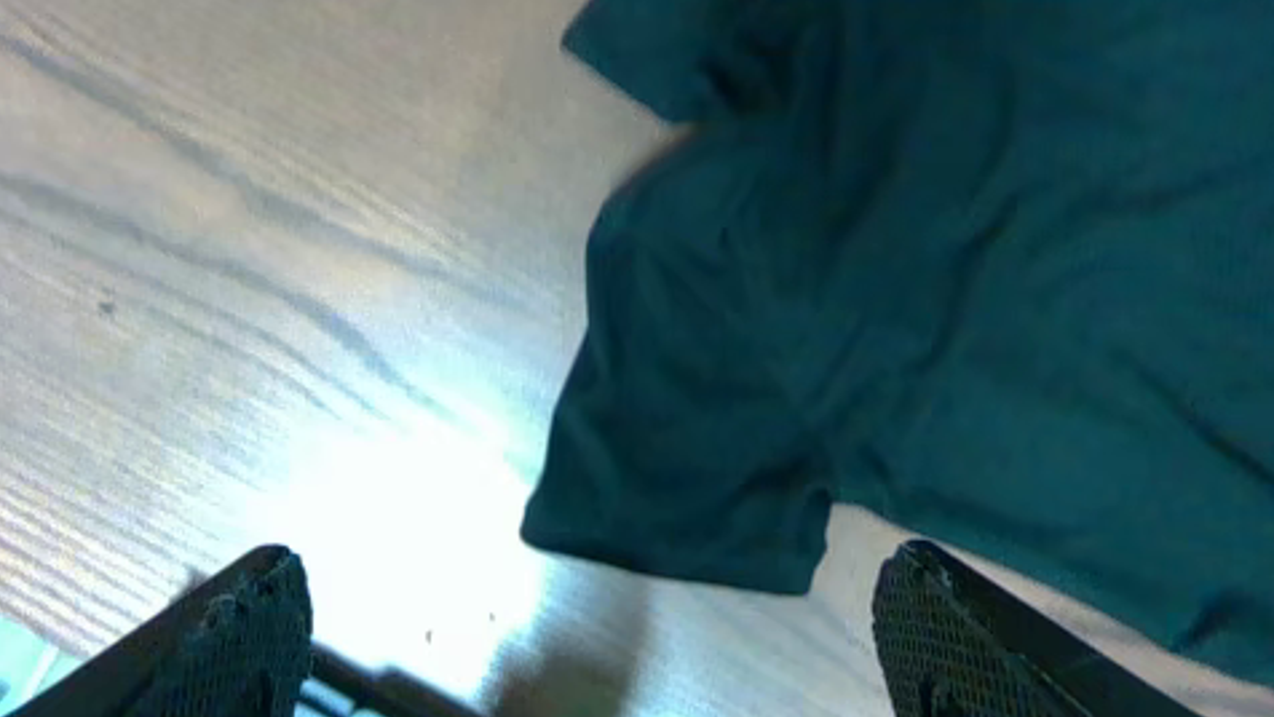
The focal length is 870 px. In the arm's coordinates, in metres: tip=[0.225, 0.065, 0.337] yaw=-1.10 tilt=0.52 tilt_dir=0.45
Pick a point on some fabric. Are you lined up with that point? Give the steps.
Fabric: pixel (1021, 268)
Going straight down, the gripper lands at: (585, 396)
Error right in the picture ≈ 0.219 m
Error up in the picture ≈ 0.065 m
Picture right, in the arm's axes = (cos(yaw), sin(yaw)) = (cos(-1.10), sin(-1.10)) = (0.454, -0.891)
Picture up, in the arm's axes = (-sin(yaw), cos(yaw)) = (0.891, 0.454)
Move = error right * picture right + error up * picture up = 0.219 * (0.454, -0.891) + 0.065 * (0.891, 0.454) = (0.157, -0.166) m
Target = tip + move = (0.225, 0.065) + (0.157, -0.166) = (0.382, -0.101) m
Length of the move = sqrt(0.157^2 + (-0.166)^2) = 0.228 m
Lined up (within 0.02 m)? 0.228 >= 0.02, so no
